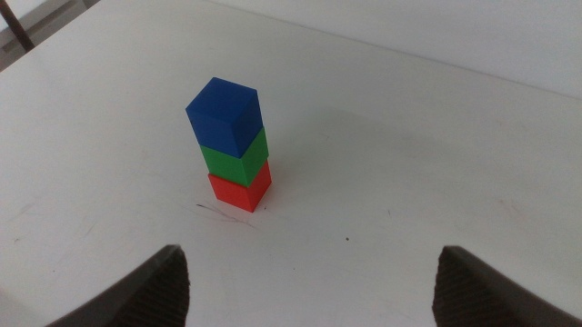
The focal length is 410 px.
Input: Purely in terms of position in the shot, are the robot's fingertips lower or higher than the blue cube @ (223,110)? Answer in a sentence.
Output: In the shot, the robot's fingertips appear lower than the blue cube @ (223,110).
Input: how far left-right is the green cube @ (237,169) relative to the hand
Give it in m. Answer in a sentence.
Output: The off-center distance of the green cube @ (237,169) from the gripper centerline is 0.062 m to the left.
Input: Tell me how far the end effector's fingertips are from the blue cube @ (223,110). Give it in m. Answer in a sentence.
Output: Distance from the claw tips to the blue cube @ (223,110) is estimated at 0.269 m.
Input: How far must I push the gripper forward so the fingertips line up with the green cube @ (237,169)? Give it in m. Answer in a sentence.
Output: The green cube @ (237,169) lies ahead of the gripper tips, along the gripper axis, by 0.290 m.
